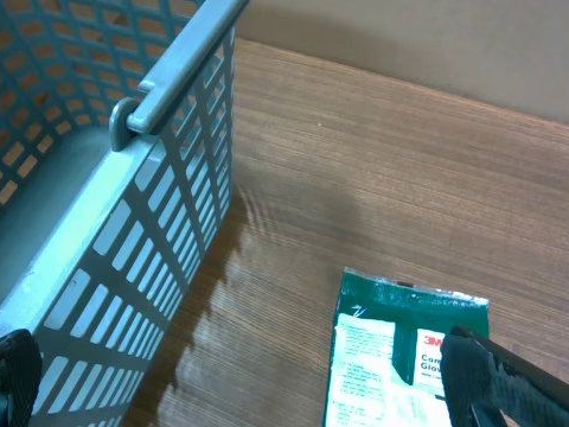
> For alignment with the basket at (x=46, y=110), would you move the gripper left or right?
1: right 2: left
2
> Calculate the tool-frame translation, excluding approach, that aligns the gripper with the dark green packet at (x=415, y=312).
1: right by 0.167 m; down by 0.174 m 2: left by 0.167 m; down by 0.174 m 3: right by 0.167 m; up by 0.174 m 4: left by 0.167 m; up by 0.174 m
1
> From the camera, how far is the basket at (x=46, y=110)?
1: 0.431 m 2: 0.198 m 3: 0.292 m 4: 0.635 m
1
